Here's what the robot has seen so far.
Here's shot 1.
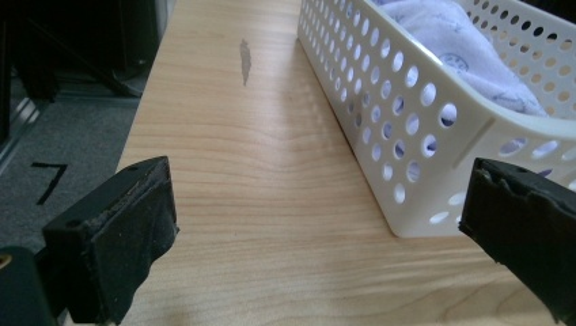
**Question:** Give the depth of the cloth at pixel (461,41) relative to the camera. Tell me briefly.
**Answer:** Estimated at 0.197m.

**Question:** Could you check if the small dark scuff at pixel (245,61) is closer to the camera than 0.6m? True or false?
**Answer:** True.

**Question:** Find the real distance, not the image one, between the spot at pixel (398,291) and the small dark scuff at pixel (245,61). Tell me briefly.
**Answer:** They're about 0.217m apart.

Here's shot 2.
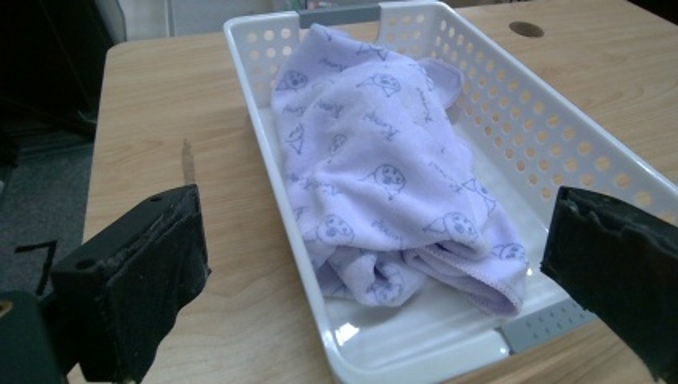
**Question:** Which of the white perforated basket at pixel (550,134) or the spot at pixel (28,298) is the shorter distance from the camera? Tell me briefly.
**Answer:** The spot at pixel (28,298) is closer to the camera.

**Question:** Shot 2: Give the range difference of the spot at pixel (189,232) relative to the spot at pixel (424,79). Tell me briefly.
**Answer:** Approximately -0.194m.

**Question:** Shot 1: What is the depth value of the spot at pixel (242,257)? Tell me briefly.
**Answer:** 0.127m, roughly.

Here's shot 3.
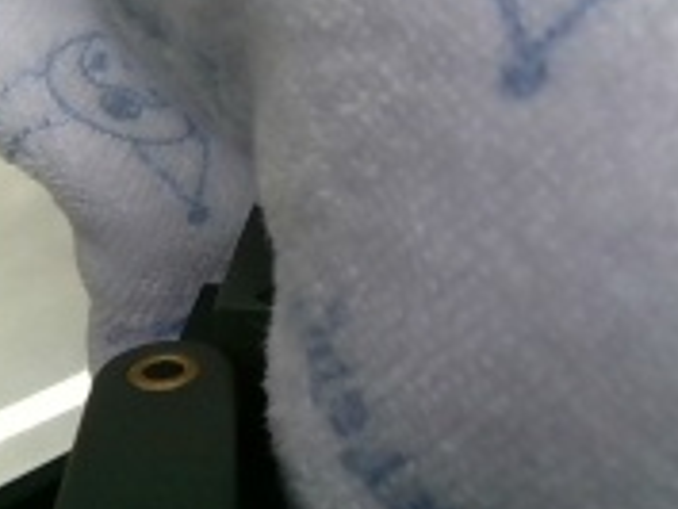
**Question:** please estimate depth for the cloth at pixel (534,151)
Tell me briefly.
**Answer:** Roughly 0.058m from the viewpoint.

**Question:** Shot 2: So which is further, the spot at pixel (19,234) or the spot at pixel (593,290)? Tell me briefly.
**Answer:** It's the spot at pixel (19,234).

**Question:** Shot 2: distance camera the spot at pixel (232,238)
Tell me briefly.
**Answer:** Maybe 0.246m.

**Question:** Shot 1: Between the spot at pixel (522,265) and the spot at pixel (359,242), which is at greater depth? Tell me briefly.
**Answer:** The spot at pixel (359,242), I'd say.

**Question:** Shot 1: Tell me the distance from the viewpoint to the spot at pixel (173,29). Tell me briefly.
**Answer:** Approximately 0.284m.

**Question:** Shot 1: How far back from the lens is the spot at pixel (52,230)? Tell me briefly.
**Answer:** Depth: 0.053m.

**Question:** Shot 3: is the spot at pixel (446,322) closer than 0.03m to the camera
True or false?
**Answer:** False.

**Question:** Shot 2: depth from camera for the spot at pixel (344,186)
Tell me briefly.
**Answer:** Approximately 0.215m.

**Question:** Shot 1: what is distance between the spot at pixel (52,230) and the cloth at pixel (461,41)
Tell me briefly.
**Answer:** Just about 0.235m.

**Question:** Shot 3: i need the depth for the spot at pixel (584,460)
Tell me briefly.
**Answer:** It's 0.061m away.

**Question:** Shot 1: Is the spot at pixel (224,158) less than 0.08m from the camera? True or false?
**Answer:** False.

